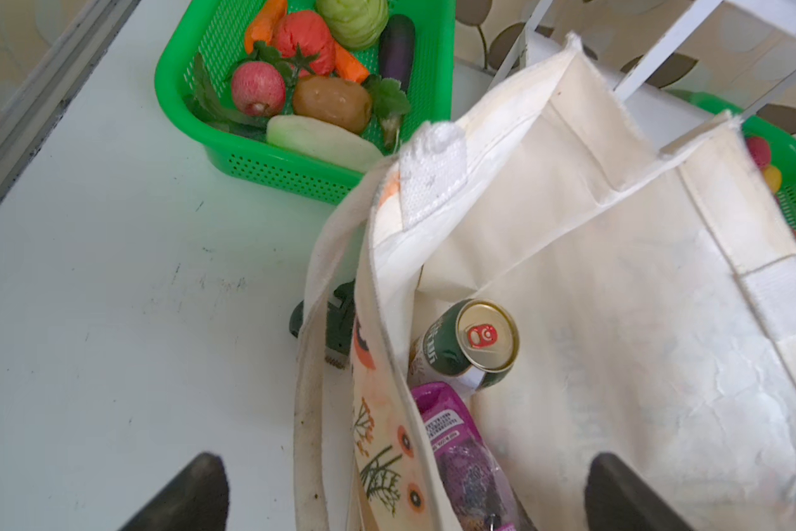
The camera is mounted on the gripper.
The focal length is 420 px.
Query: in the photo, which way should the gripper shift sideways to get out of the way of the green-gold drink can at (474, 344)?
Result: left
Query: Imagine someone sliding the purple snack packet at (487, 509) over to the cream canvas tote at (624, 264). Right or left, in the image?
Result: right
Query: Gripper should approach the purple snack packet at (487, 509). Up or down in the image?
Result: down
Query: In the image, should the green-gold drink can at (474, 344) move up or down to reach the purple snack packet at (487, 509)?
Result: down
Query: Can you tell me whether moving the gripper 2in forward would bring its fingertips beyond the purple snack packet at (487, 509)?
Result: no
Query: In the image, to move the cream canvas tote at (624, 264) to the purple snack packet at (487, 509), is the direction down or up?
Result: down
